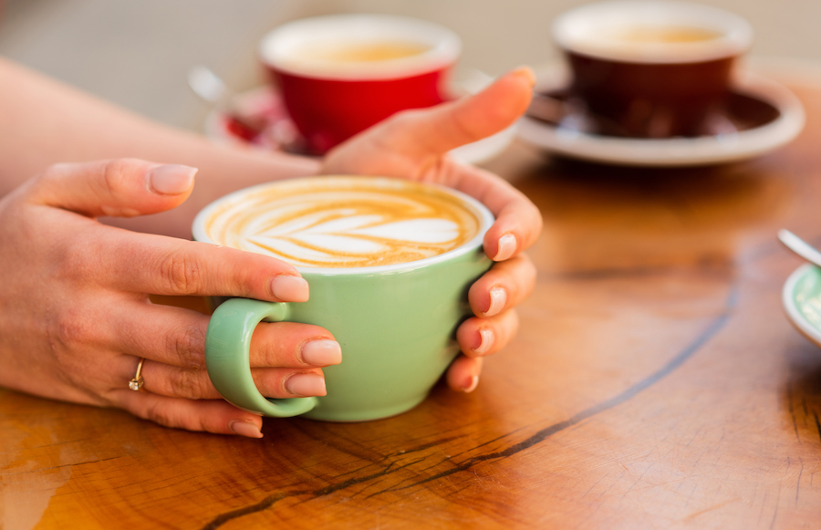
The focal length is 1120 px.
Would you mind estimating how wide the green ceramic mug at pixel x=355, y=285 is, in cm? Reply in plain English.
Probably around 9.5 centimetres.
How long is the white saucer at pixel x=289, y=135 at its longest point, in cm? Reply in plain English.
It comes to about 16.6 centimetres.
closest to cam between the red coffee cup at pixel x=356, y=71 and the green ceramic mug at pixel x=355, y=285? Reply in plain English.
Should be the green ceramic mug.
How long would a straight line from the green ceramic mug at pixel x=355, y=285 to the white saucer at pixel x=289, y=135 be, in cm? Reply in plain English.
Just about 27.5 centimetres.
